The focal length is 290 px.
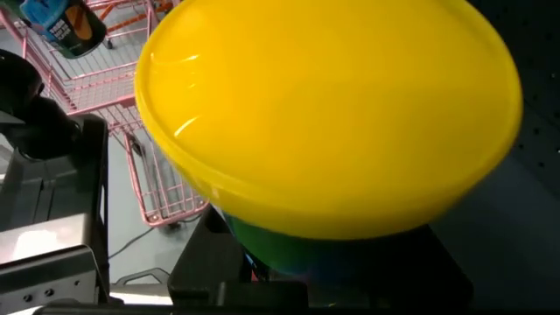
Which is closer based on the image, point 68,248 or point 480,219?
point 480,219

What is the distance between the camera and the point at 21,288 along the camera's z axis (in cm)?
36.8

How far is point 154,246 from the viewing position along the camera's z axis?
1.213 meters

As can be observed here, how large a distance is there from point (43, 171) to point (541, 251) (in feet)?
2.044

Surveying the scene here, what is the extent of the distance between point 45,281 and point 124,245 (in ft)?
3.135

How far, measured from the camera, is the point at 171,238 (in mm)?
1219

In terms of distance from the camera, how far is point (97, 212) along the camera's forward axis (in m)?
0.420

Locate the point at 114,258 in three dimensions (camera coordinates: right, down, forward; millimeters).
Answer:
(-698, 426, 1200)

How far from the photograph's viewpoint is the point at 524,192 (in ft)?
0.919

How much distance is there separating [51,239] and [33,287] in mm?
61

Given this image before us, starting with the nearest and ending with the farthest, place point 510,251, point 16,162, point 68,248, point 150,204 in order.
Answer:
1. point 510,251
2. point 68,248
3. point 16,162
4. point 150,204

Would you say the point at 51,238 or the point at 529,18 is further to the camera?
the point at 51,238

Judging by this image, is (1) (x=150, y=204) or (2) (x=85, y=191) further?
(1) (x=150, y=204)

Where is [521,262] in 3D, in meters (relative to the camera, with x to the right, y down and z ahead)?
(0.203, 0.089, 0.242)

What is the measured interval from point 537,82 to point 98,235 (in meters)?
0.544

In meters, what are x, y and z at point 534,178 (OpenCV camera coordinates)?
(0.254, 0.022, 0.288)

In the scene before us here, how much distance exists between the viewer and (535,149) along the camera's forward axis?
28.3 centimetres

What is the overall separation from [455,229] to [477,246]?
0.067 feet

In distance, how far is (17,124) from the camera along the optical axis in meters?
0.396

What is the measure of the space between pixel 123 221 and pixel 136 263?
0.220 meters

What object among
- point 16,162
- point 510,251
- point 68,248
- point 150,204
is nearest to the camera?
point 510,251

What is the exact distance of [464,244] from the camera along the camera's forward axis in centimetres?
25.2

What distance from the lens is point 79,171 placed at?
44.7 cm
